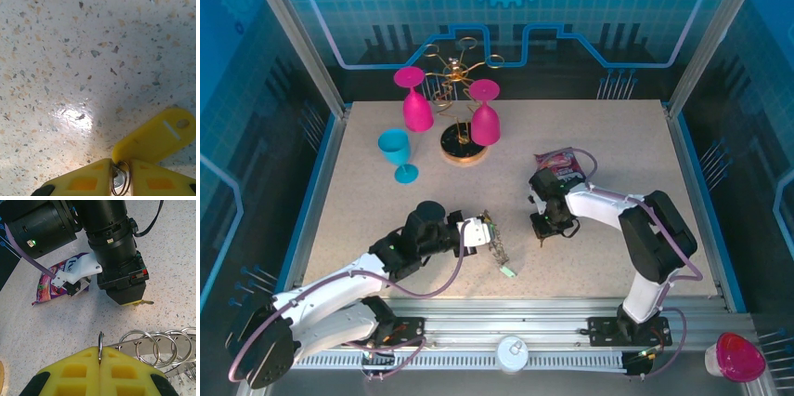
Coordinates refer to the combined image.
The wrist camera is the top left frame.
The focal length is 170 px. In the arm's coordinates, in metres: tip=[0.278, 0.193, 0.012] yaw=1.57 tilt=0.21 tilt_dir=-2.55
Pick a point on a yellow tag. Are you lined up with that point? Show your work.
Yellow tag: at (156, 138)
Spot straight below the gripper: (121, 167)
Error right in the image ≈ 0.018 m
Error up in the image ≈ 0.019 m
Image right, in the arm's axes = (cos(yaw), sin(yaw)) = (cos(1.57), sin(1.57)) = (0.001, 1.000)
Image up, in the arm's axes = (-sin(yaw), cos(yaw)) = (-1.000, 0.001)
Move = error right · image right + error up · image up = 0.018 · (0.001, 1.000) + 0.019 · (-1.000, 0.001) = (-0.019, 0.018) m
Target = tip + move = (0.278, 0.193) + (-0.019, 0.018) = (0.259, 0.211) m
Length of the move = √((-0.019)² + 0.018²) = 0.026 m
Lined up (within 0.02 m)? 0.026 ≥ 0.02, so no
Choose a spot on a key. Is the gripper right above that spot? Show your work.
Key: at (117, 184)
Spot straight below the gripper: (121, 167)
Error right in the image ≈ -0.003 m
Error up in the image ≈ -0.011 m
Image right, in the arm's axes = (cos(yaw), sin(yaw)) = (cos(1.57), sin(1.57)) = (0.001, 1.000)
Image up, in the arm's axes = (-sin(yaw), cos(yaw)) = (-1.000, 0.001)
Move = error right · image right + error up · image up = -0.003 · (0.001, 1.000) + (-0.011) · (-1.000, 0.001) = (0.011, -0.003) m
Target = tip + move = (0.278, 0.193) + (0.011, -0.003) = (0.289, 0.190) m
Length of the move = √(0.011² + (-0.003)²) = 0.011 m
Lined up (within 0.02 m)? 0.011 < 0.02, so yes
